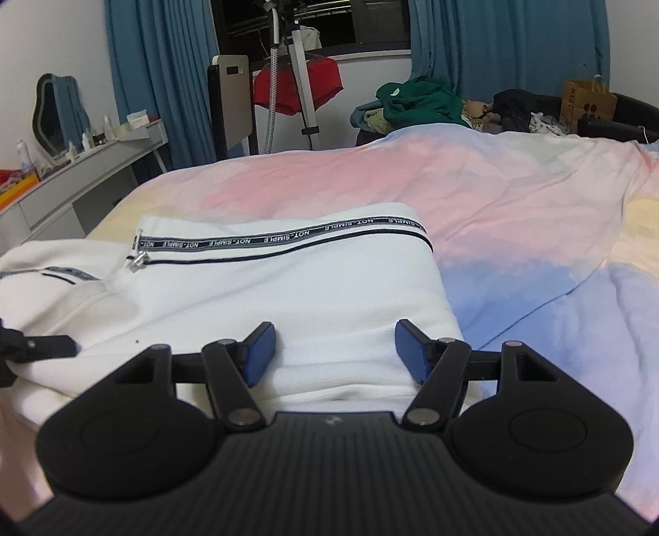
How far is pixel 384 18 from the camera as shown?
1.465 meters

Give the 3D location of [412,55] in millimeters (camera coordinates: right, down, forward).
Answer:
(432, -1202, 1413)

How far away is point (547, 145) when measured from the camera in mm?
463

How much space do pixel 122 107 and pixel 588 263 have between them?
8.218ft

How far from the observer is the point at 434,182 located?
1.269ft

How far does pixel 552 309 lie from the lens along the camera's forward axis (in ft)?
0.657

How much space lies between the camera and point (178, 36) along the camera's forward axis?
4.492ft

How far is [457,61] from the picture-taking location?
4.585ft

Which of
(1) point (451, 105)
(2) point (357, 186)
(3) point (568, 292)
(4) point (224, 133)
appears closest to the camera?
(3) point (568, 292)

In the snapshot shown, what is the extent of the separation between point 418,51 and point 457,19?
0.354 metres

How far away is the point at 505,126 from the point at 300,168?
1252mm

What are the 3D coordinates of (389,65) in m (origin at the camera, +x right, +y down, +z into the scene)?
(0.318, -1.200, 1.542)

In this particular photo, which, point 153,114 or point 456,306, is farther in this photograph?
point 153,114

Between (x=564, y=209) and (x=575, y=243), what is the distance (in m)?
0.078

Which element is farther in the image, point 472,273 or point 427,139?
point 427,139

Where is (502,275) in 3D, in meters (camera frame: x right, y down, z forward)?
(0.146, 0.009, 0.241)

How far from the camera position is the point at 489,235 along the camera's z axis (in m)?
0.288

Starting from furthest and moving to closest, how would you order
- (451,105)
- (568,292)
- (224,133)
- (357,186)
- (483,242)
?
(451,105) → (224,133) → (357,186) → (483,242) → (568,292)

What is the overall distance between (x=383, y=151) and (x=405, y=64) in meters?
1.500

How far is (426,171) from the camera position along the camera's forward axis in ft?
1.353

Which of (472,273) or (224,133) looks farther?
(224,133)

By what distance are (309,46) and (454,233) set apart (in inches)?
75.33

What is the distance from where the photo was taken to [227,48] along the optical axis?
5.383ft
